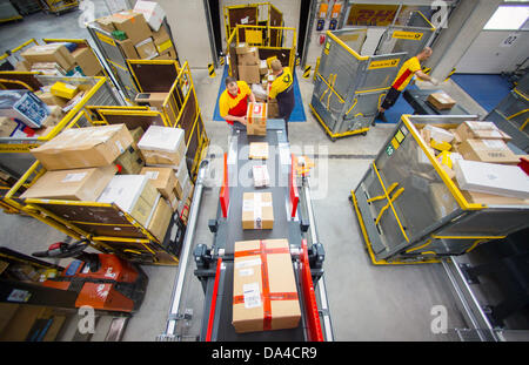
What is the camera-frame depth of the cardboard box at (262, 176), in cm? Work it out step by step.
Edge pixels: (261, 164), (261, 187)
Actual size parallel to the image plane ≈ 32.5 cm
Size in the image = 187 - 164 = 23 px
Focal length ≈ 200 px
Depth = focal length × actual size / size in the image = 200 × 32.5 / 23 = 282.6 cm
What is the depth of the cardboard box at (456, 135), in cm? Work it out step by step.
Edge pixels: (450, 129), (459, 143)
Actual size parallel to the image plane ≈ 24.0 cm
Size in the image = √((459 - 450)² + (143 - 129)²) = 17 px
Depth = focal length × actual size / size in the image = 200 × 24.0 / 17 = 282.4 cm
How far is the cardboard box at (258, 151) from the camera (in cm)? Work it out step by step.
Edge pixels: (248, 150), (268, 150)
Actual size parallel to the image plane ≈ 32.3 cm
Size in the image = 268 - 248 = 20 px
Depth = focal length × actual size / size in the image = 200 × 32.3 / 20 = 323.0 cm
